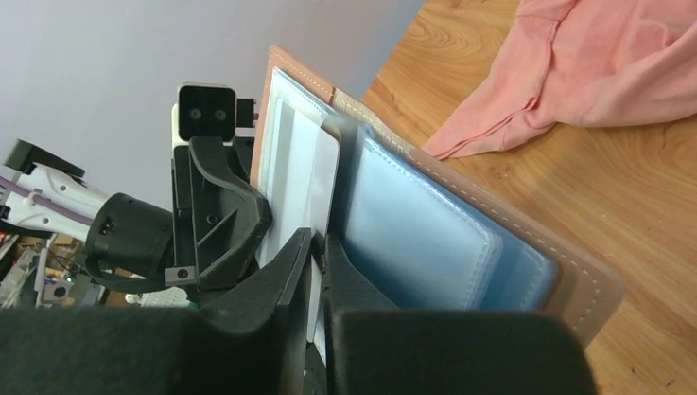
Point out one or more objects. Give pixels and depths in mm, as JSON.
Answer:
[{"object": "whitish credit card", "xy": [299, 163], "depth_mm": 155}]

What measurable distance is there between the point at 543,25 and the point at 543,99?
3.55 inches

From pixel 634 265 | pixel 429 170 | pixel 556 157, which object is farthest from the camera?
pixel 556 157

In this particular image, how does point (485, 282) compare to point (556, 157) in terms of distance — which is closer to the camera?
point (485, 282)

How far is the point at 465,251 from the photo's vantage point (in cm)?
9.3

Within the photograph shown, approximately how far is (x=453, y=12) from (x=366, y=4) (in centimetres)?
18.6

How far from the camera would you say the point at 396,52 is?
71.8 centimetres

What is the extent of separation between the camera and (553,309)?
8.3 centimetres

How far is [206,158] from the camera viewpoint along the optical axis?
0.25m

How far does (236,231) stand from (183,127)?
0.397 feet

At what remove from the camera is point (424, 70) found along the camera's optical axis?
0.61 m

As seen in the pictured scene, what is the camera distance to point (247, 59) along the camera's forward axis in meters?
0.73

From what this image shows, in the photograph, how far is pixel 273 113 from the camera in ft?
0.57

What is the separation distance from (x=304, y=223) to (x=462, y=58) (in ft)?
1.52

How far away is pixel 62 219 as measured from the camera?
37.7 centimetres

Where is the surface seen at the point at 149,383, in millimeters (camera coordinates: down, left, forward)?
(15, 17, 33)

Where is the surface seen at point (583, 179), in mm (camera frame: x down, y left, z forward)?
(-15, -188, 331)

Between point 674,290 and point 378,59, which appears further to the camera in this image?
point 378,59
